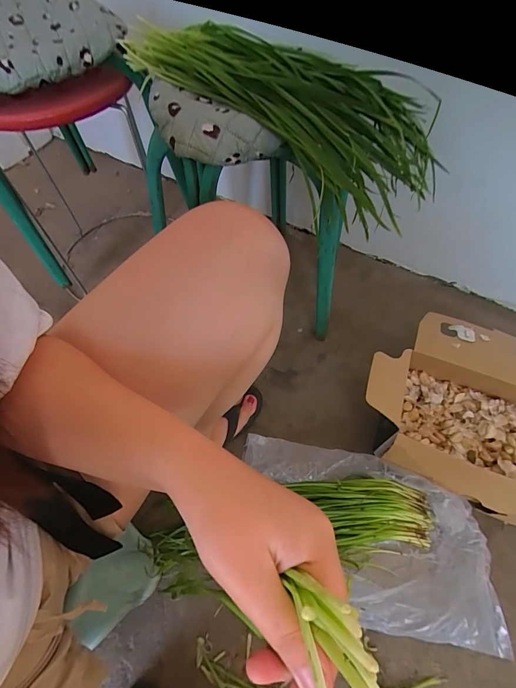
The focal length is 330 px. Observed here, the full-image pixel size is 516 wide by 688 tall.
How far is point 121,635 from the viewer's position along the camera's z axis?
0.49m

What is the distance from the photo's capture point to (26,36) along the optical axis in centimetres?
47.9

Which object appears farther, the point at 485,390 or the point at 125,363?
the point at 485,390

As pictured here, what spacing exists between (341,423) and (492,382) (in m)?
0.27

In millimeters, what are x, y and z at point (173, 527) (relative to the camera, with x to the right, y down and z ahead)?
(-142, 310, 557)

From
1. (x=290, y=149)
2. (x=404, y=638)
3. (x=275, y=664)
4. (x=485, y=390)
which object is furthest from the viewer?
(x=485, y=390)

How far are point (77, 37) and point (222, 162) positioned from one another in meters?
0.31

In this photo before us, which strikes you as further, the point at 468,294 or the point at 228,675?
the point at 468,294

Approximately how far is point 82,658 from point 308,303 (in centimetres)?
69.3

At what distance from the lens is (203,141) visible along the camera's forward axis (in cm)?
41.3

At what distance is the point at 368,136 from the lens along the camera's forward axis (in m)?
0.43

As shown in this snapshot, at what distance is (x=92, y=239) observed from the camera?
90.8 cm

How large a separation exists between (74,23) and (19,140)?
75.5 cm

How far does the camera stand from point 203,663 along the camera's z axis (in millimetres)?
476

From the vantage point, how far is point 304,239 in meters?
0.92

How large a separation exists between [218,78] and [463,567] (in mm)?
774

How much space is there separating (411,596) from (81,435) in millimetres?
553

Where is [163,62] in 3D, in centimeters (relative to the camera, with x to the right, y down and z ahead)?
(-13.0, -39.0, 45.7)

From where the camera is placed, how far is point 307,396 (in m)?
0.69

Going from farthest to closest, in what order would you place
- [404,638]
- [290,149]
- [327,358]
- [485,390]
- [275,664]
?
[327,358], [485,390], [404,638], [290,149], [275,664]

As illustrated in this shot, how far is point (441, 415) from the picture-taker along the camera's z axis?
601mm

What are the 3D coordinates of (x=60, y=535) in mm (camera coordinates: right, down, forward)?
(-182, 176, 304)

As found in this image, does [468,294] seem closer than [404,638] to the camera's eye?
No
